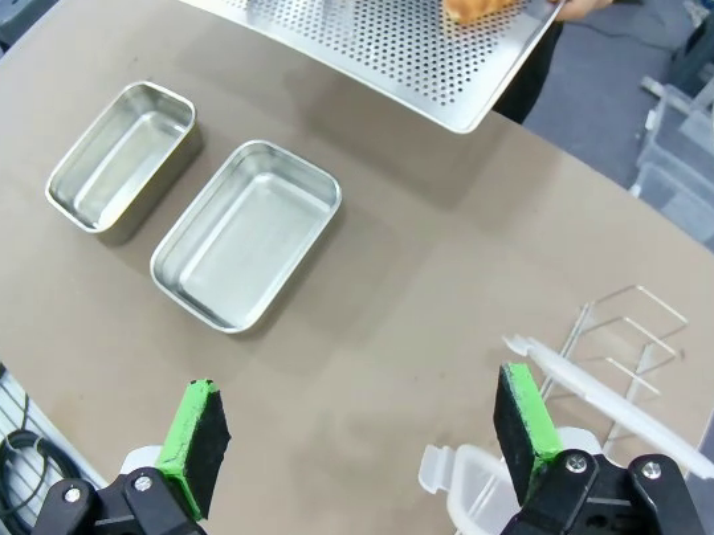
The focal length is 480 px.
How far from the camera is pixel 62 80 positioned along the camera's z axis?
1.990ft

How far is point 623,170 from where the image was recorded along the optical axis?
1520 mm

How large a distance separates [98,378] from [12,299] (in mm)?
173

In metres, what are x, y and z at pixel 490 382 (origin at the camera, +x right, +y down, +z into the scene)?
(0.130, 0.111, 0.450)

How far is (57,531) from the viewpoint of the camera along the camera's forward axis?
6.9cm

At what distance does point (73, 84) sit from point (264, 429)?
1.872ft

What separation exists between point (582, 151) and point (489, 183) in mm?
1265

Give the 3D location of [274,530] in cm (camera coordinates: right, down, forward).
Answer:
(-7.8, 25.0, 40.8)

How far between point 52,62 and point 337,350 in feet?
2.128

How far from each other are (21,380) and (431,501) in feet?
1.554

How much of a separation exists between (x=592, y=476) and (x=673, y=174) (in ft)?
5.801

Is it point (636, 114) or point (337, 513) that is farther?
point (636, 114)

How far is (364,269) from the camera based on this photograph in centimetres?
49.1

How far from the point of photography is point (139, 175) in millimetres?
538

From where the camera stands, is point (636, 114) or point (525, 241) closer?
point (525, 241)

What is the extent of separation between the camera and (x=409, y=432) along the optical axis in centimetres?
43.7

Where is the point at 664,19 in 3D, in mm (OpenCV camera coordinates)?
(1509, -1220, 1797)

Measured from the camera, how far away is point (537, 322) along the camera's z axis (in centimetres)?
46.7

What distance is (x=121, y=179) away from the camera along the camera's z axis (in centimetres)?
53.8

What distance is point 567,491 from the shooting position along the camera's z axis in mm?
80

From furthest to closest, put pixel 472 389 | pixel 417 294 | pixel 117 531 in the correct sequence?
pixel 417 294 > pixel 472 389 > pixel 117 531

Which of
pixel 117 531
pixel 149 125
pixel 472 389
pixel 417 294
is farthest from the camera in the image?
pixel 149 125

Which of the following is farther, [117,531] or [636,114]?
[636,114]
